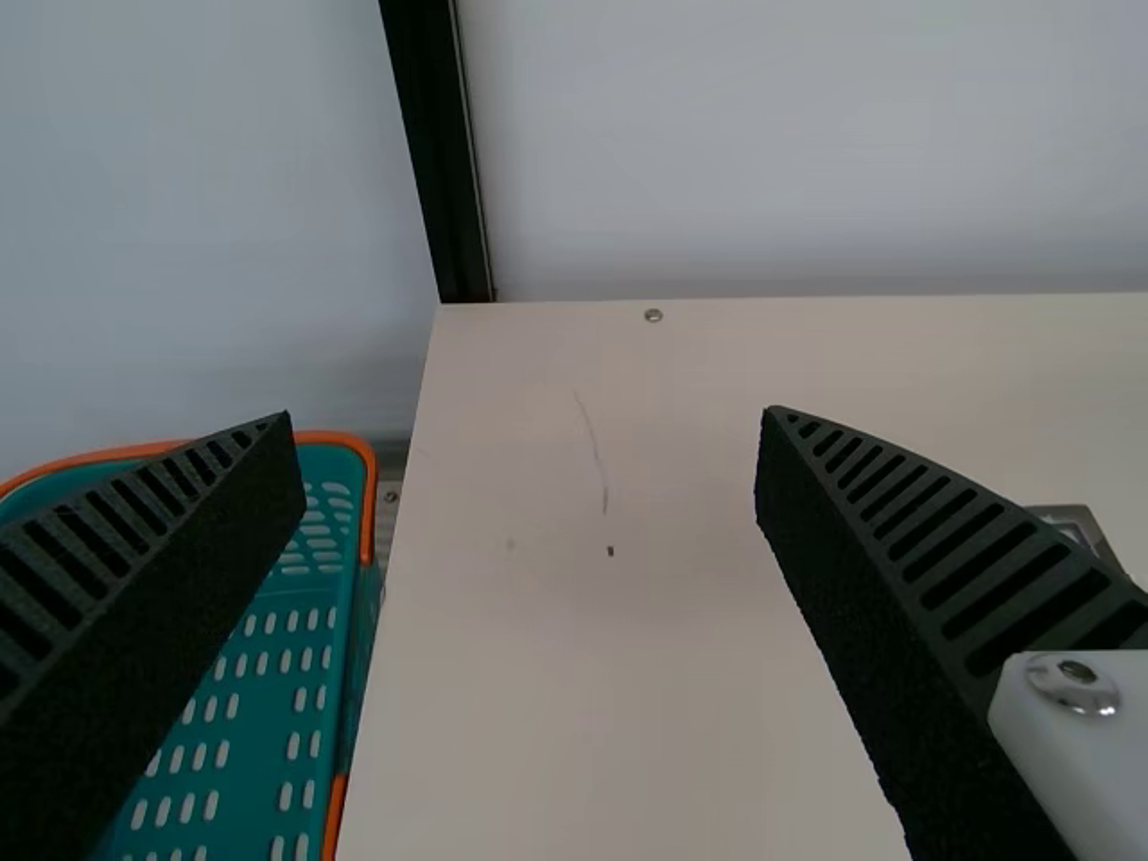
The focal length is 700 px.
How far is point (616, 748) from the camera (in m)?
0.337
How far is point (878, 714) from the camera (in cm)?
8.5
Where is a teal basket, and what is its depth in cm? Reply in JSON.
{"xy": [237, 781], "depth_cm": 53.4}
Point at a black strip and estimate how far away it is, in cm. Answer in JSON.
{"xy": [424, 43], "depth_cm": 41.4}
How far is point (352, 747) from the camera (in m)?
0.370
